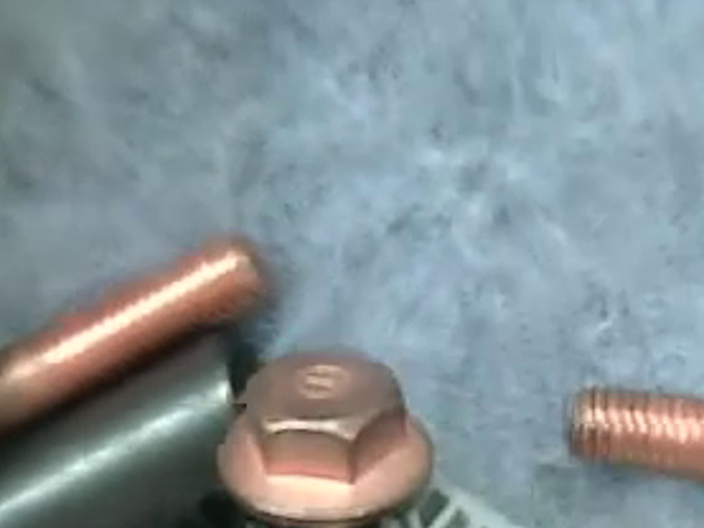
whether the point at (212,219) is farther from the viewer than the copper bolt seen at (326,450)
yes
What's the distance to the point at (153,92) from the camera position?
13.1 centimetres.
the depth at the point at (484,516)?
About 11.4 centimetres.
In this image, is the point at (285,194) over 19 centimetres away from the camera?
no
